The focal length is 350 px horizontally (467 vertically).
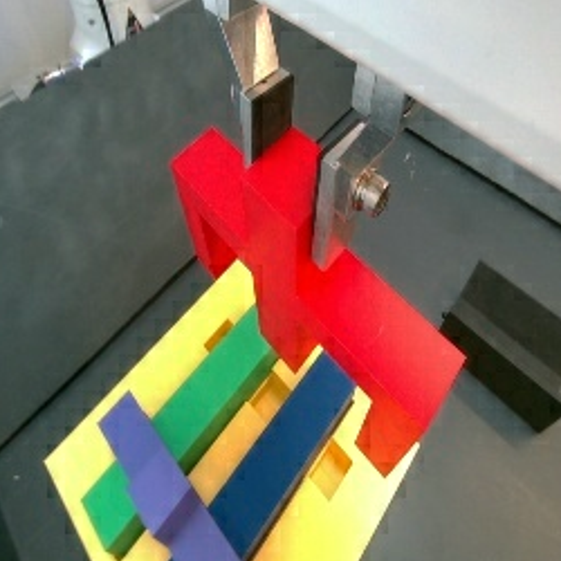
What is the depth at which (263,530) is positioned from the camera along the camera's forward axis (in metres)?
0.257

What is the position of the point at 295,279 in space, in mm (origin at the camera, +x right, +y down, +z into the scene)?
(6, 0, 147)

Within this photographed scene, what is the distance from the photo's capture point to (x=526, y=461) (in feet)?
1.122

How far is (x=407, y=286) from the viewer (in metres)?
0.440

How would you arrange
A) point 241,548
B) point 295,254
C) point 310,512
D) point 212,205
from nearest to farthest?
point 295,254, point 212,205, point 241,548, point 310,512

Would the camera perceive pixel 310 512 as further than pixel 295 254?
Yes

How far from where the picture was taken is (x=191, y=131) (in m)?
0.452

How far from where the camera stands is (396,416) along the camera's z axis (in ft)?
0.460

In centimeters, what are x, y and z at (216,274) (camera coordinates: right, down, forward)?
(-4.4, -0.3, 24.3)

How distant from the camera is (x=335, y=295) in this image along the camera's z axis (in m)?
0.154

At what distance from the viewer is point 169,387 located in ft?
1.070

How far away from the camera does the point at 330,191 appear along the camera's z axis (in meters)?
0.116

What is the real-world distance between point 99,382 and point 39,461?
3.08 inches

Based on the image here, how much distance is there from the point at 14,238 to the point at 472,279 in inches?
19.88

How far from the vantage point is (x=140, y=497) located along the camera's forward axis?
0.213 metres

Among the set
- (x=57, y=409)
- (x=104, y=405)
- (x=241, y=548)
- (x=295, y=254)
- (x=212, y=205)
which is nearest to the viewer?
(x=295, y=254)

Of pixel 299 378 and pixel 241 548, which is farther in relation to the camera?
pixel 299 378

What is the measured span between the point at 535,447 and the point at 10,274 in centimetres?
54.5

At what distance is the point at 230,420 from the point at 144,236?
0.210 meters

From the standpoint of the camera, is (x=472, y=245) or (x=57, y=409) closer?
(x=57, y=409)

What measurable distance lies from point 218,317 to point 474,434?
274mm

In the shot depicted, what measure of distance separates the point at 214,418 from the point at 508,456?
0.287m

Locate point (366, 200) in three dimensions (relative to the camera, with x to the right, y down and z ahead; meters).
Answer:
(0.028, -0.019, 0.113)
